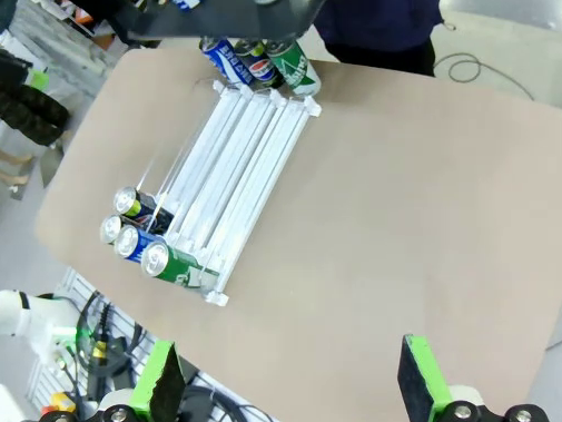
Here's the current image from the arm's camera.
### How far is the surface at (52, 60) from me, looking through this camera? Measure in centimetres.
200.9 centimetres

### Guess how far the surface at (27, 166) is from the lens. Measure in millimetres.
2999 millimetres

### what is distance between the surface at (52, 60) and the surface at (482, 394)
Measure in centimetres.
250.9 centimetres

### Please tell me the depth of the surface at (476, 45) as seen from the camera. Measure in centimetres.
159.0 centimetres

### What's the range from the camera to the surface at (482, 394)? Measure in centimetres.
43.8 centimetres

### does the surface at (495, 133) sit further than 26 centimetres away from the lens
yep

